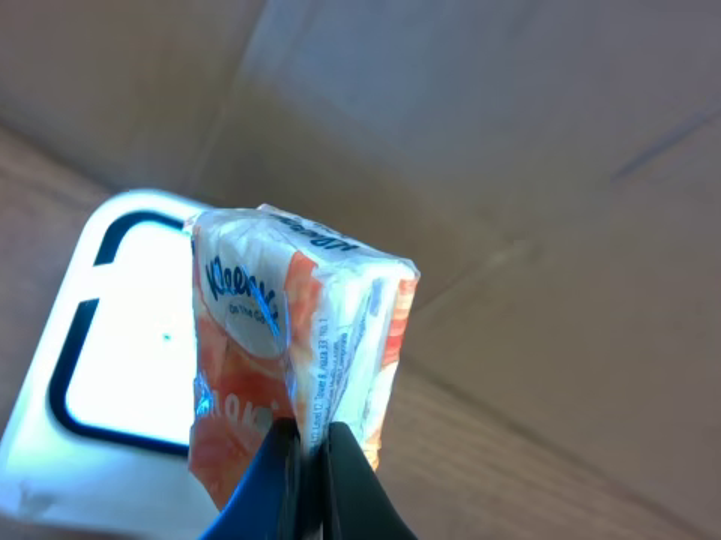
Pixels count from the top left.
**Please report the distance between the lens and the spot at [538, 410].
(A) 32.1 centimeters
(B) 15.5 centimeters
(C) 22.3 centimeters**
A

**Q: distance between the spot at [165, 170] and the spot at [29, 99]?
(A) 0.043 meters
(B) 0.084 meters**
B

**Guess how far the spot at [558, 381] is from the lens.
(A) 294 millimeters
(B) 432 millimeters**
A

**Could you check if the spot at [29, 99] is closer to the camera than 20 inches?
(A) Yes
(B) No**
A

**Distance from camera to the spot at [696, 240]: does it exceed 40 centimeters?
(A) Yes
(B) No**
B

